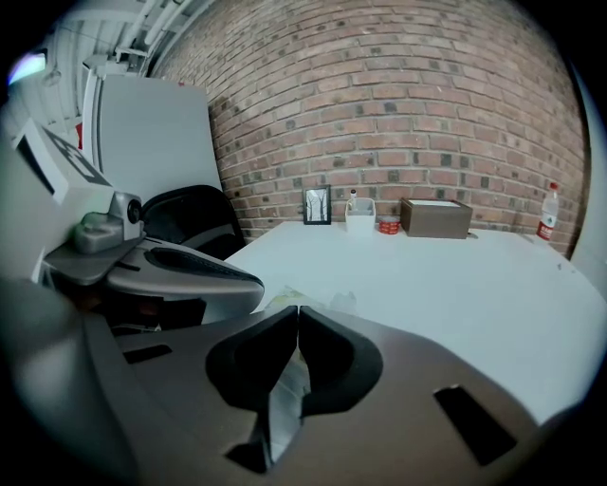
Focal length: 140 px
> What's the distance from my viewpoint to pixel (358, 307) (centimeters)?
20.3 cm.
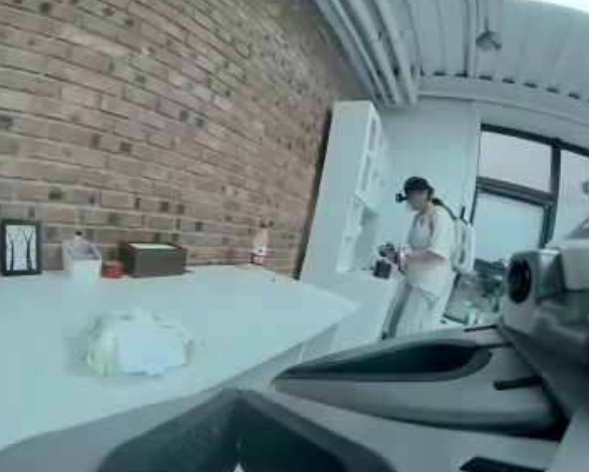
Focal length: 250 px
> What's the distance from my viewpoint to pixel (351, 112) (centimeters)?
169.0 cm.
